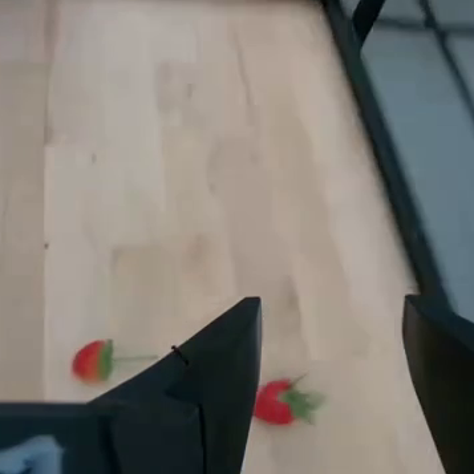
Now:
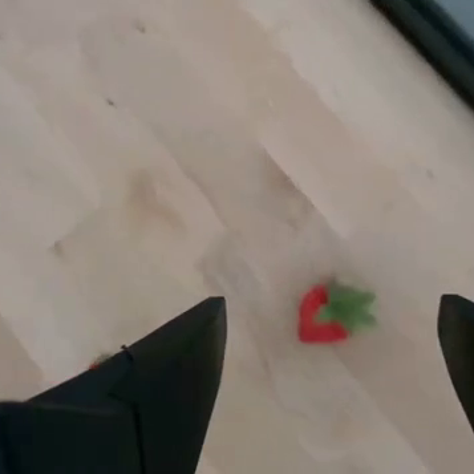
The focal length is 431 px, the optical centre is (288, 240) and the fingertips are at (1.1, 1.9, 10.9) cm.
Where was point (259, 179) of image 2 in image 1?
[277, 293]
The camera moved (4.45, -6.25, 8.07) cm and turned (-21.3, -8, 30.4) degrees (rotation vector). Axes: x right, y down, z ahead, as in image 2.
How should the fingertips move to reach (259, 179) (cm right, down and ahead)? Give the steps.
In image 1: (277, 293)
Lens distortion: small
Corrected for the turn = (277, 293) rotated by (21.3, 8, -30.4) degrees = (322, 119)
Parallax in x = 322 - 259 = 63 px
Pixels from centre = 322 - 288 = 34 px
Depth = (focal length · move right - pixels from centre · move ahead) / parallax = (431 · 4.45 - 34 · 8.07) / 63 = (1917.95 - 274.38) / 63 = 1643.57 / 63 = 26.1 cm
Right of the camera = (x - centre x) · depth / focal length = (259 - 288) · 26.1 / 431 = -1.8 cm
Down from the camera = (y - centre y) · depth / focal length = (179 - 240) · 26.1 / 431 = -3.7 cm
Offset = (right, down, depth) - fingertips = (-1.8, -3.7, 26.1) - (1.1, 1.9, 10.9) = (-2.9, -5.6, 15.2) cm
Between the fingers? no
